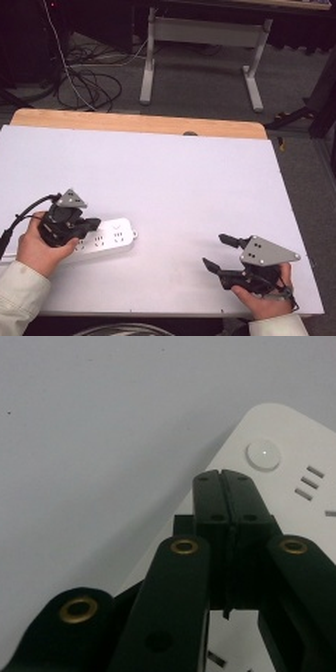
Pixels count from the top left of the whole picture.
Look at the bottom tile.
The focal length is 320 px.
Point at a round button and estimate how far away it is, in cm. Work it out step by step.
Pixel: (263, 455)
Endpoints: (245, 455), (279, 455)
Size in pixels = 279 - 245 = 34 px
Real size ~ 1.5 cm
Distance from the camera = focal length * real size / size in pixels = 320 * 1.5 / 34 = 14.1 cm
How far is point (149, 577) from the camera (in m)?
0.066
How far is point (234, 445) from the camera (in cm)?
13.8
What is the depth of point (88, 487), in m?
0.156
